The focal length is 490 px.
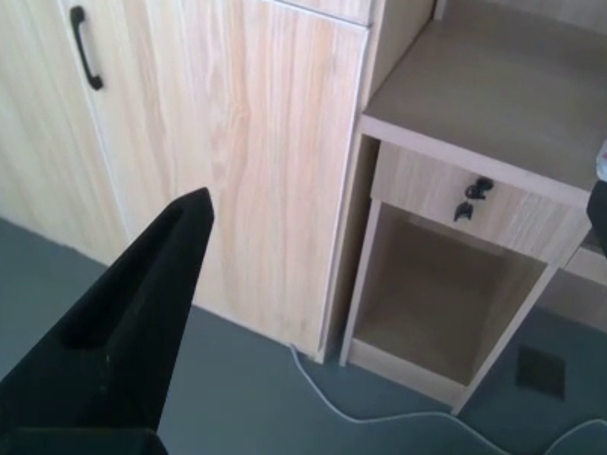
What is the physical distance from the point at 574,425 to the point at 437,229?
0.496 meters

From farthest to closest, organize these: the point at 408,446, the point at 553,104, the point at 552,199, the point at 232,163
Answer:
the point at 408,446, the point at 232,163, the point at 553,104, the point at 552,199

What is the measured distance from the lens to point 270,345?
3.536ft

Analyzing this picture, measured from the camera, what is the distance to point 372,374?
1.045m

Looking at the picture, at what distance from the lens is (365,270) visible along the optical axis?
814 mm

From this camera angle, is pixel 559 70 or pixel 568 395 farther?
pixel 568 395

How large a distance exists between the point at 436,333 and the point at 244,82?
63.4cm

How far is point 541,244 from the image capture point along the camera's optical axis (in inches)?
24.26

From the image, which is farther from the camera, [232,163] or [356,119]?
[232,163]

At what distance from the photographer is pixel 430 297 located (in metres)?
1.043

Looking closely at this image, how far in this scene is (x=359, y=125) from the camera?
1.982 feet

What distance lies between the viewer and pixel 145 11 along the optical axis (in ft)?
2.050

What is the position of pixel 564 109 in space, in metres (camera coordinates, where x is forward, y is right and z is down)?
(0.630, 0.343, -0.156)

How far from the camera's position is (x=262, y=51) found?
593 millimetres

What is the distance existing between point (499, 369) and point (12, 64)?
105.7 cm

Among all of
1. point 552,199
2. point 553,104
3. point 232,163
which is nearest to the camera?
point 552,199

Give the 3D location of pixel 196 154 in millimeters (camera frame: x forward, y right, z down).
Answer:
(756, -156, -107)

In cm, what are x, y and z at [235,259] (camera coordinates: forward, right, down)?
(89.5, -11.7, 5.8)

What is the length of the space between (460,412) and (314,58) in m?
0.777

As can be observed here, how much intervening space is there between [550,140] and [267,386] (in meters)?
0.716

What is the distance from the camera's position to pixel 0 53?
79.4 cm

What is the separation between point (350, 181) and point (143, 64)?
31.4cm

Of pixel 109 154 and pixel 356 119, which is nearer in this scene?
pixel 356 119
